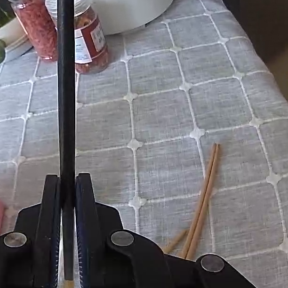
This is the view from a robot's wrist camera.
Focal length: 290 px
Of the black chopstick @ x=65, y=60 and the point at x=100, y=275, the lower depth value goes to the point at x=100, y=275.
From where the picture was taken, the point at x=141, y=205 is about 290 mm away.
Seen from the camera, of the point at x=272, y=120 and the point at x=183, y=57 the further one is the point at x=183, y=57.
